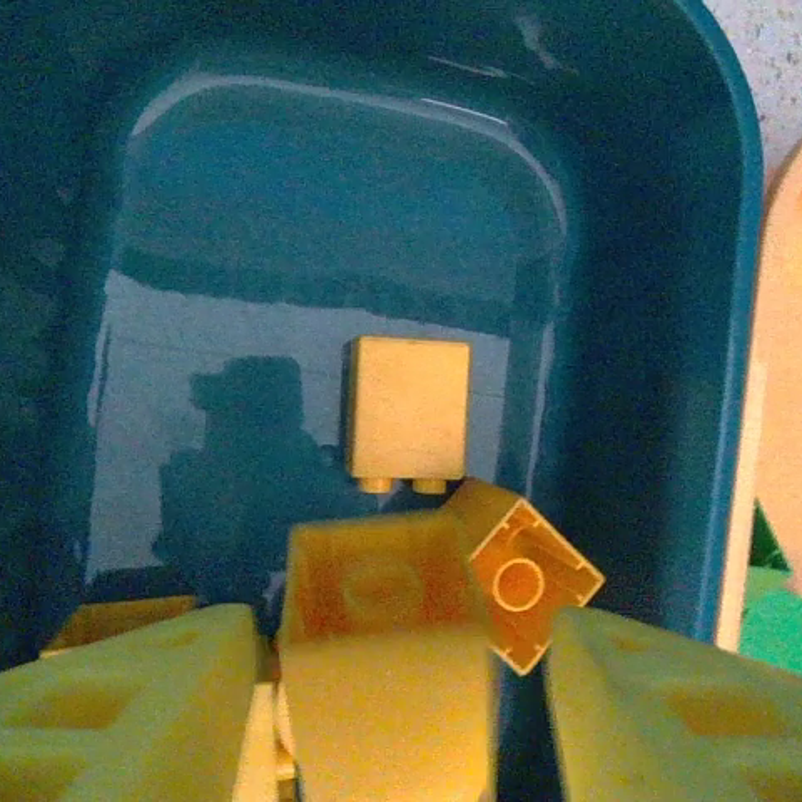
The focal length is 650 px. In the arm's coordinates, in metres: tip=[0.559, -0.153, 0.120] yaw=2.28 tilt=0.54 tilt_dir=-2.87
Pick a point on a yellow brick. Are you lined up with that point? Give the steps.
Yellow brick: at (385, 685)
Spot straight below the gripper: (378, 606)
Gap right in the picture ≈ 0.001 m
Gap up in the picture ≈ -0.011 m
Picture right, in the arm's axes = (cos(yaw), sin(yaw)) = (cos(2.28), sin(2.28)) = (-0.651, 0.759)
Picture up, in the arm's axes = (-sin(yaw), cos(yaw)) = (-0.759, -0.651)
Move = gap right × picture right + gap up × picture up = 0.001 × (-0.651, 0.759) + (-0.011) × (-0.759, -0.651) = (0.008, 0.008) m
Goal = tip + move = (0.559, -0.153) + (0.008, 0.008) = (0.567, -0.145) m
Distance to move = √(0.008² + 0.008²) = 0.011 m
Lined up (within 0.02 m)? 0.011 < 0.02, so yes
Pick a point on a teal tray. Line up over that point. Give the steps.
Teal tray: at (694, 251)
Spot straight below the gripper: (378, 606)
Gap right in the picture ≈ 0.083 m
Gap up in the picture ≈ 0.070 m
Picture right, in the arm's axes = (cos(yaw), sin(yaw)) = (cos(2.28), sin(2.28)) = (-0.651, 0.759)
Picture up, in the arm's axes = (-sin(yaw), cos(yaw)) = (-0.759, -0.651)
Move = gap right × picture right + gap up × picture up = 0.083 × (-0.651, 0.759) + 0.070 × (-0.759, -0.651) = (-0.107, 0.017) m
Goal = tip + move = (0.559, -0.153) + (-0.107, 0.017) = (0.452, -0.136) m
Distance to move = √((-0.107)² + 0.017²) = 0.108 m
Lined up before the move (within 0.02 m)? 0.108 ≥ 0.02, so no
